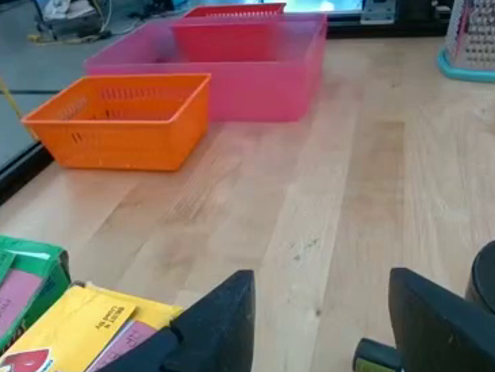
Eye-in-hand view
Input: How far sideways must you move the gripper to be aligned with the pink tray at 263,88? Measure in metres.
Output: left by 0.028
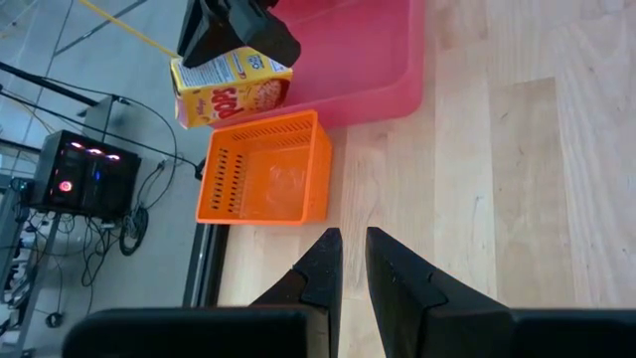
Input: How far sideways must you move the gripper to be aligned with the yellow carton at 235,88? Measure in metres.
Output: left by 0.099
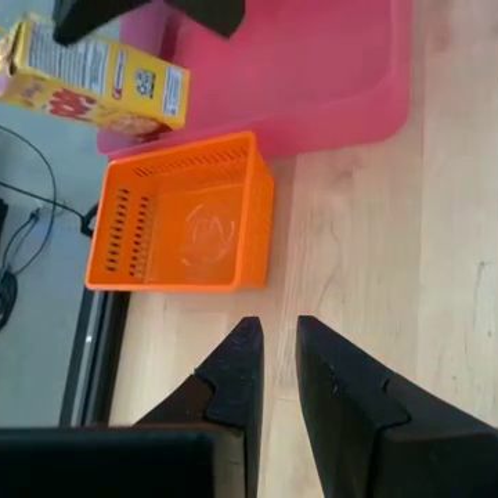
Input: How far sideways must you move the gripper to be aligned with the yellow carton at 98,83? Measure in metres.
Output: left by 0.103
